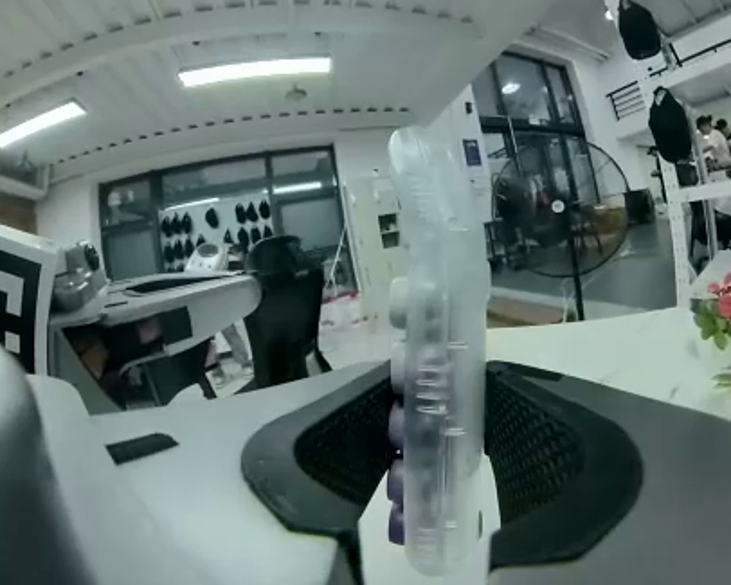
Tell me which of the point at (x=402, y=110) and the point at (x=395, y=38) sits nearer to the lens. Use a full sentence.
Answer:
Between the point at (x=402, y=110) and the point at (x=395, y=38), the lens is nearest to the point at (x=395, y=38).
Is the point at (x=191, y=216) in excess of 220 cm from the lens?
Answer:
Yes
Work out how far the point at (x=287, y=83) is from the camera's viewpoint. Answer in cm. Use a full sentence.
Answer:
From the lens, the point at (x=287, y=83) is about 240 cm away.
Tell me the distance from the camera to the point at (x=479, y=157). Answer in cm. Use a full sentence.
Answer:
The depth of the point at (x=479, y=157) is 365 cm.
closer one? the point at (x=499, y=157) / the point at (x=234, y=27)
Use a full sentence.
Answer:
Between the point at (x=499, y=157) and the point at (x=234, y=27), the one closer to the camera is the point at (x=234, y=27).
I need the actual distance from the point at (x=499, y=157) to the point at (x=479, y=157), not the on-screen one. Answer in cm. Reply in plain English.
Answer:
Straight-line distance, the point at (x=499, y=157) to the point at (x=479, y=157): 78 cm.
